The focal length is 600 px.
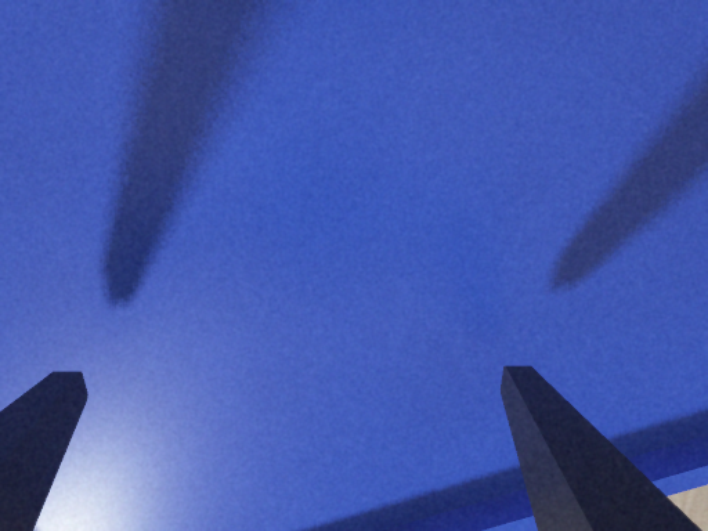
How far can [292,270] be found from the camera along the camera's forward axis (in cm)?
12.5

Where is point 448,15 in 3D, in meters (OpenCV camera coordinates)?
(0.016, -0.043, 0.104)

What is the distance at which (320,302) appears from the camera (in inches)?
5.08

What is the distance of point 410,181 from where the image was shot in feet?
0.386

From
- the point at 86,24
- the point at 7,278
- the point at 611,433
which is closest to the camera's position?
the point at 86,24

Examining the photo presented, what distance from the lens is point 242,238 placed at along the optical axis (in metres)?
0.122

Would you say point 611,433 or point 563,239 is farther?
point 611,433

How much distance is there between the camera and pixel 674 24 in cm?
10.6

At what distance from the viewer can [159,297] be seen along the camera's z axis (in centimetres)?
12.7

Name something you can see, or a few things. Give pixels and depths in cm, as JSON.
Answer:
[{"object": "tray", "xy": [350, 250], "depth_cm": 12.4}]

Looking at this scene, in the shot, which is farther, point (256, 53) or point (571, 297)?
point (571, 297)

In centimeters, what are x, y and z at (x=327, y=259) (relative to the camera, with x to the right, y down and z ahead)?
(-0.6, -0.1, 12.4)

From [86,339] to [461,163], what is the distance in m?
0.088

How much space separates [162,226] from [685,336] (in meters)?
0.117

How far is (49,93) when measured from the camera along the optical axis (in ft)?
0.353

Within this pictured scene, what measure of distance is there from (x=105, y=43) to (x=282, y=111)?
32mm

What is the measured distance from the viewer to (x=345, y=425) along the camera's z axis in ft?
0.474

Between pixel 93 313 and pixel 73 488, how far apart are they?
0.174 feet
